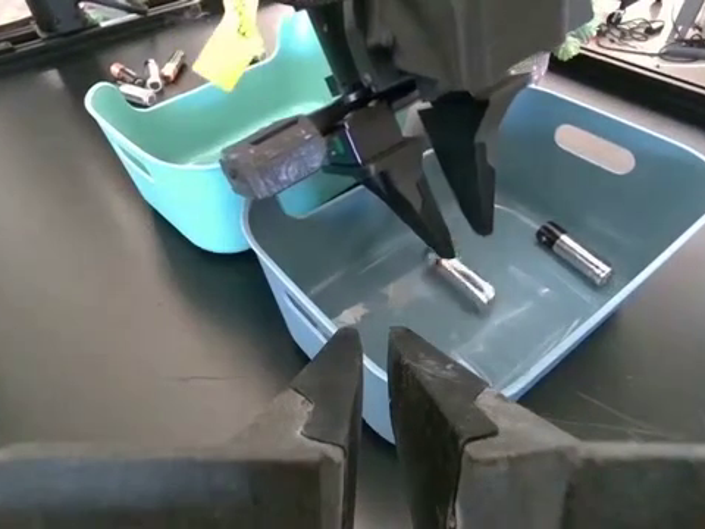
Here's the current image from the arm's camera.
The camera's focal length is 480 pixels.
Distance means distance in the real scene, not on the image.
1. How far from point <658, 293> is point <207, 124>?
325 millimeters.
2. At what distance from the camera does point <547, 190> appear?
303 millimeters.
3. I'm wondering how far point <169, 253> is from point <253, 416>.
134 millimeters.
